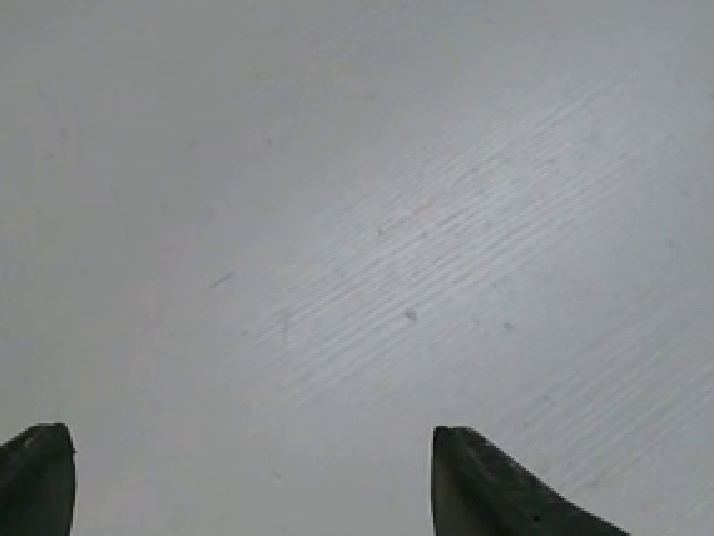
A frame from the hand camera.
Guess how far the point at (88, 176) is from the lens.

It's about 0.436 metres away.

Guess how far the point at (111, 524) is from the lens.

It's about 0.389 metres away.

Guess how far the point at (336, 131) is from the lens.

It's about 0.449 metres away.

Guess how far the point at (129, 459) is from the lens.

It's about 0.397 metres away.

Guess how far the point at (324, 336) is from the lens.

It's about 0.418 metres away.

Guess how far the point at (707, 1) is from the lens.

It's about 0.478 metres away.

